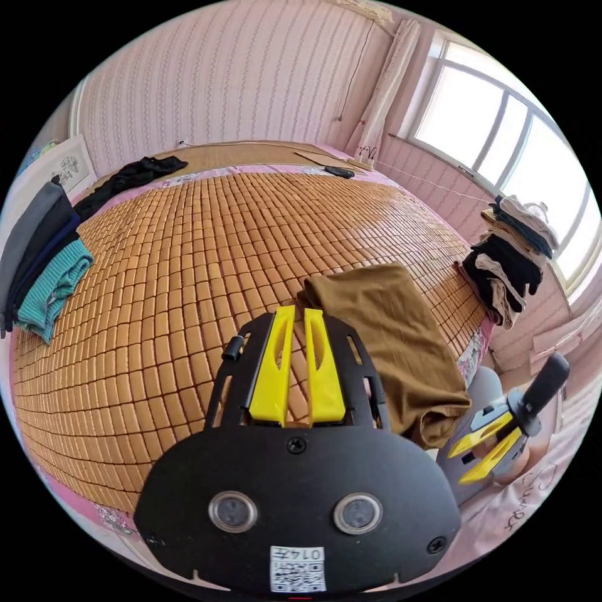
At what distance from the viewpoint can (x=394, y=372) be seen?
0.25 metres

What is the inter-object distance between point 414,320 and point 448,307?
18.9cm

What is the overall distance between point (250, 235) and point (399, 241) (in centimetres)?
46.0

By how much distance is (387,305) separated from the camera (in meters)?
0.30

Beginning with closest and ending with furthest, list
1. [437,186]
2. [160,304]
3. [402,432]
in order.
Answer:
1. [402,432]
2. [160,304]
3. [437,186]

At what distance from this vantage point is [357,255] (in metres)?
0.41

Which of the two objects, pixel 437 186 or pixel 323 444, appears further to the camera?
pixel 437 186

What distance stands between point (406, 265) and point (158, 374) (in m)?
0.59

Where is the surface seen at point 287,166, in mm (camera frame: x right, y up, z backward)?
(-84, 738, -748)

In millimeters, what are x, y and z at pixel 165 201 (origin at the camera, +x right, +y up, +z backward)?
(-472, 363, -427)

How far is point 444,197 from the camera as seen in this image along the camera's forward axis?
3.750ft

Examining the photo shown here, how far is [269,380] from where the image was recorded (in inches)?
2.85

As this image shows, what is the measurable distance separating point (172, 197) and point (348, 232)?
2.015 ft

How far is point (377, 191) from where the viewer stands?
30.79 inches

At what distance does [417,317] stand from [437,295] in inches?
6.89

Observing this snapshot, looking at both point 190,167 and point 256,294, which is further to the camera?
point 190,167

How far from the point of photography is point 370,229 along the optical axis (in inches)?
19.98

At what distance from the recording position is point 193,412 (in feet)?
0.58

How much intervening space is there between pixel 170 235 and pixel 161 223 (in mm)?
89

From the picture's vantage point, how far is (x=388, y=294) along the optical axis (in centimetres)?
30.4

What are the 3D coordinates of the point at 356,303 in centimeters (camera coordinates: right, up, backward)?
(9.2, 0.8, -29.7)

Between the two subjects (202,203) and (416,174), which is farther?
(416,174)

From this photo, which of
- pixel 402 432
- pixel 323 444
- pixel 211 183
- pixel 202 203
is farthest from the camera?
pixel 211 183
